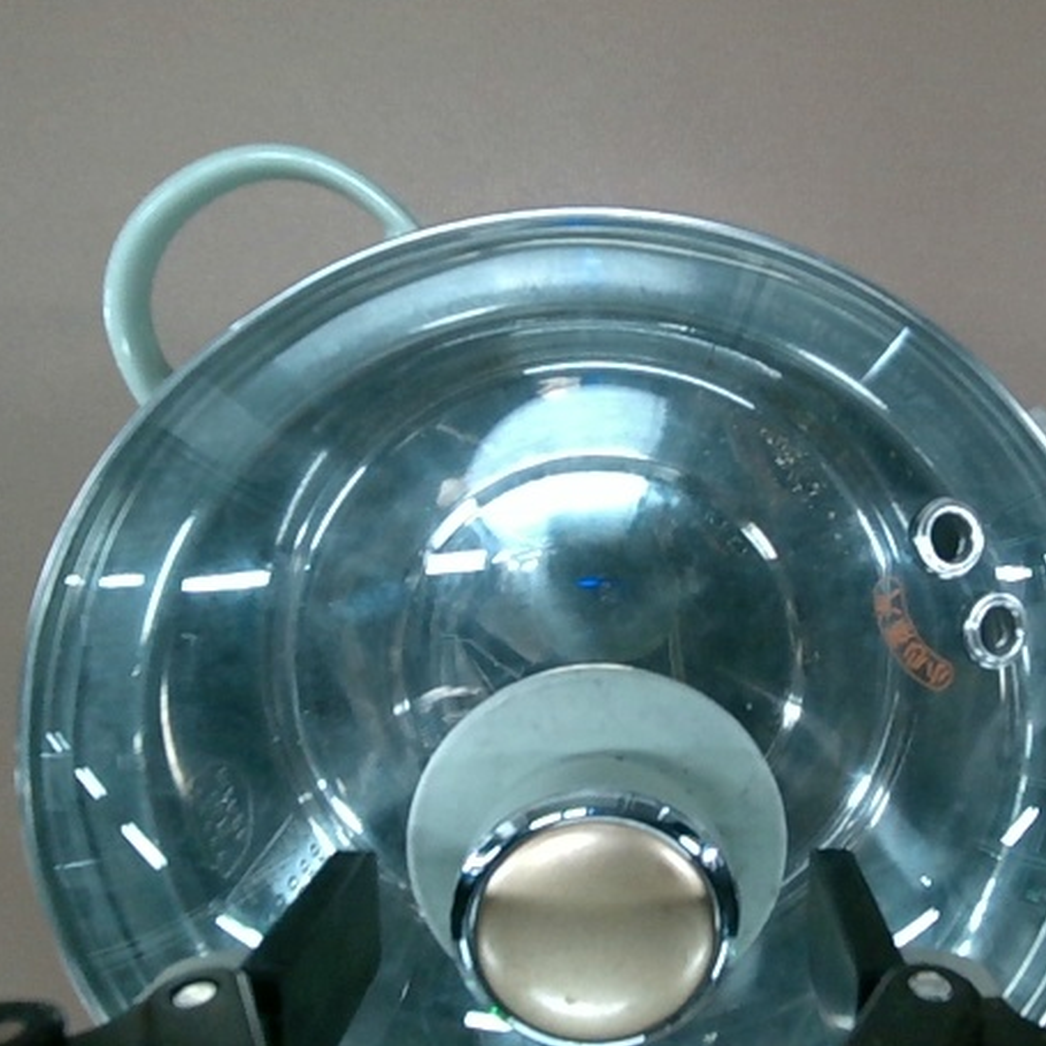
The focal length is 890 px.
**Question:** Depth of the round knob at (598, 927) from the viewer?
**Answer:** Maybe 5.5 in.

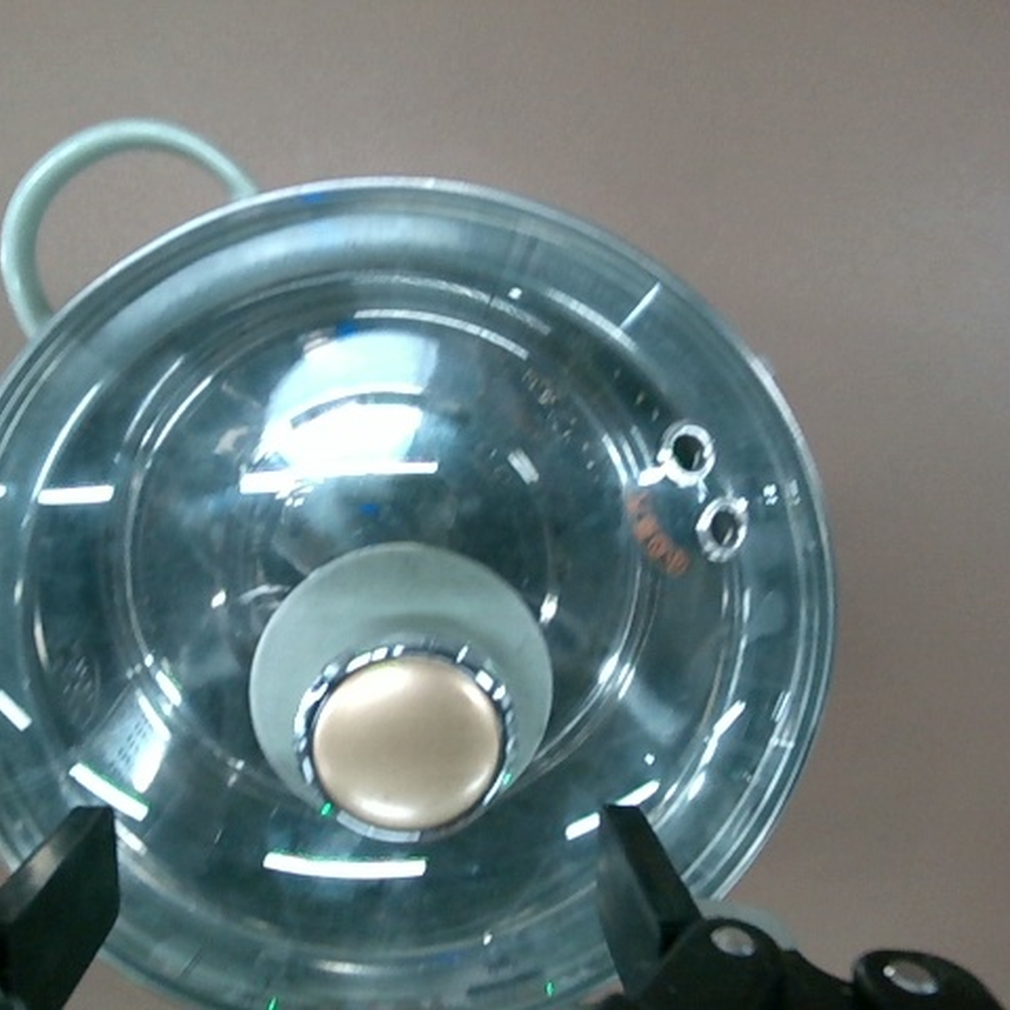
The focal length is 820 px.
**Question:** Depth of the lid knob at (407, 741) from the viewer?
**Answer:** Maybe 6.4 in.

